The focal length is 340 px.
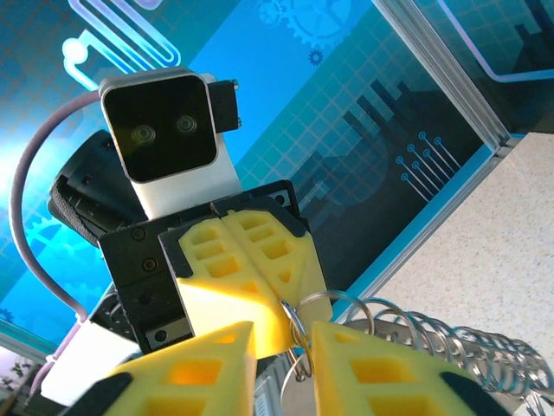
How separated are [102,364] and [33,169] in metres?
0.486

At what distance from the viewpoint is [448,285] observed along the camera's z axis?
0.620 meters

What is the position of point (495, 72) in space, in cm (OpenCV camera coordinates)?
(41.2, -26.4, 63.6)

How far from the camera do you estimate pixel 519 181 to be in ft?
2.116

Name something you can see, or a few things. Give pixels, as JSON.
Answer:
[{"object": "stiff wire keyring", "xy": [296, 320]}]

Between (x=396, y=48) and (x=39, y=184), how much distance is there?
0.764 metres

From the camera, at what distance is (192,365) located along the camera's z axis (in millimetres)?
71

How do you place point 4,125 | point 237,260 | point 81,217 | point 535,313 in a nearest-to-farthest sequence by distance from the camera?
point 237,260, point 81,217, point 535,313, point 4,125

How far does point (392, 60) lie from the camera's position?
2.308 feet

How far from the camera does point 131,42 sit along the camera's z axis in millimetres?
605

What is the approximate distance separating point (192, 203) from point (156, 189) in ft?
0.060

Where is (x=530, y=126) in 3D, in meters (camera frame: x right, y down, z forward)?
(0.521, -0.175, 0.692)

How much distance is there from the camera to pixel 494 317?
52.1 centimetres

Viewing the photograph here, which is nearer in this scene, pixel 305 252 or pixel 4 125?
pixel 305 252

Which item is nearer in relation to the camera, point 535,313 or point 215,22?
point 535,313

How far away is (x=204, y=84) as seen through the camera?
0.480ft

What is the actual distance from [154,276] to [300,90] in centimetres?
60.8

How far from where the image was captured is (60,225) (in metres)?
0.676
